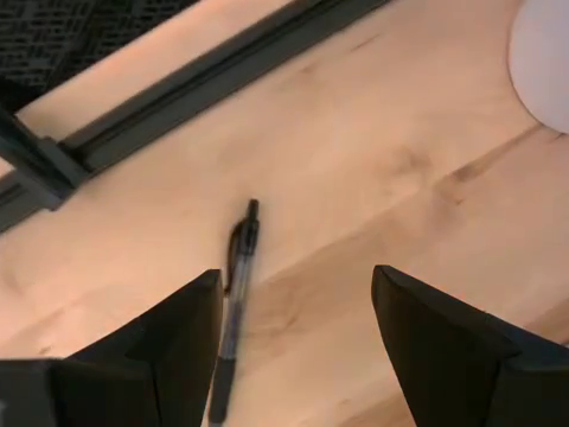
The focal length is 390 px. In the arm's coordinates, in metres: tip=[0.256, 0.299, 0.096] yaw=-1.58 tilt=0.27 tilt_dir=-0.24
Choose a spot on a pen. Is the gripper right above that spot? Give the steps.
Pen: at (242, 243)
Where the gripper would land: (269, 236)
Error right in the picture ≈ -0.015 m
Error up in the picture ≈ -0.003 m
Picture right, in the arm's axes = (cos(yaw), sin(yaw)) = (cos(-1.58), sin(-1.58)) = (-0.009, -1.000)
Picture up, in the arm's axes = (-sin(yaw), cos(yaw)) = (1.000, -0.009)
Move = error right × picture right + error up × picture up = -0.015 × (-0.009, -1.000) + (-0.003) × (1.000, -0.009) = (-0.003, 0.015) m
New position = tip + move = (0.256, 0.299) + (-0.003, 0.015) = (0.253, 0.314) m
Distance to move = √((-0.003)² + 0.015²) = 0.015 m
Lined up (within 0.02 m)? 0.015 < 0.02, so yes
